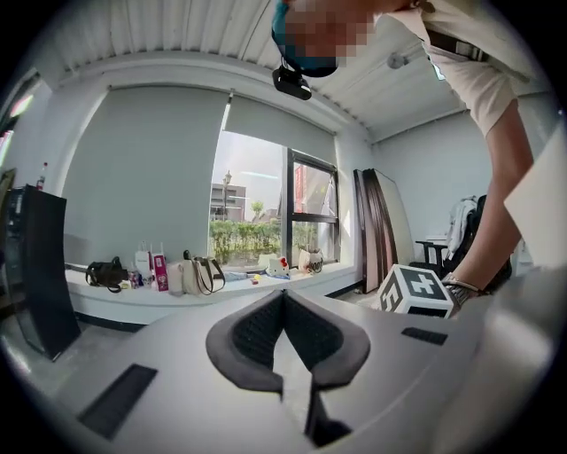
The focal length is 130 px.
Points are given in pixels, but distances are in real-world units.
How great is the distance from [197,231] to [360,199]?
2.152m

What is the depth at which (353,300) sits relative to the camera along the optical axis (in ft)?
4.913

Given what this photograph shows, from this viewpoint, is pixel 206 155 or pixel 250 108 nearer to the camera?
pixel 206 155

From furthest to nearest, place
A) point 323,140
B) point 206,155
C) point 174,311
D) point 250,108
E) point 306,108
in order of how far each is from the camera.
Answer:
point 323,140
point 306,108
point 250,108
point 206,155
point 174,311

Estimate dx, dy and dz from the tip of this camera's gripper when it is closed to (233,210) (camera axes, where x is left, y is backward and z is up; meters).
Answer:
(0.555, -1.270, 0.230)

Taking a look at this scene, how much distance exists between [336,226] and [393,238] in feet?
2.852

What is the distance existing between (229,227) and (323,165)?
163.9 cm

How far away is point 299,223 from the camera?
176.5cm

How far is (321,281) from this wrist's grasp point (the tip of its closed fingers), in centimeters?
154.2

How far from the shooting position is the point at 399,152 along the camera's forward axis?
6.627 ft

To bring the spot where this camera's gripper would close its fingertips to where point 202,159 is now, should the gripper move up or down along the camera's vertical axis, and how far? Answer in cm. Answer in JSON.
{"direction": "up", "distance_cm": 73.7}

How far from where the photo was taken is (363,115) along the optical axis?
1.900m

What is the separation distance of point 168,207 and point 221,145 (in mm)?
855

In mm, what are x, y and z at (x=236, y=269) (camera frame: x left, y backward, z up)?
(517, -1352, -453)

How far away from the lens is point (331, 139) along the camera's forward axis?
201.4 centimetres

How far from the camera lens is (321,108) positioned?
1.632m

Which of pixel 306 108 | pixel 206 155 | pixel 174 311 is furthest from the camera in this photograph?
pixel 306 108

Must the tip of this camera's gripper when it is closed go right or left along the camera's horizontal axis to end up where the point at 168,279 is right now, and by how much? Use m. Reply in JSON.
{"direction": "left", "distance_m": 0.921}

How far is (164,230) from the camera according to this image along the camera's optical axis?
98.3 centimetres

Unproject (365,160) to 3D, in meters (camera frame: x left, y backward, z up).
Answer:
(-1.534, -2.148, 1.268)

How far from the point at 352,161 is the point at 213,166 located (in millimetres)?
2021

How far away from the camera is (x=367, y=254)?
5.599 ft

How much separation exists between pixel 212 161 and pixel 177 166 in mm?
348

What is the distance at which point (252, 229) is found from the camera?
148.8cm

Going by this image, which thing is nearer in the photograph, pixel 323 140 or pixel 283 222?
pixel 283 222

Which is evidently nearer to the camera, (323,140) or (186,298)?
(186,298)

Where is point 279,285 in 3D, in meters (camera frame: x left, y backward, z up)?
(0.047, -1.236, -0.575)
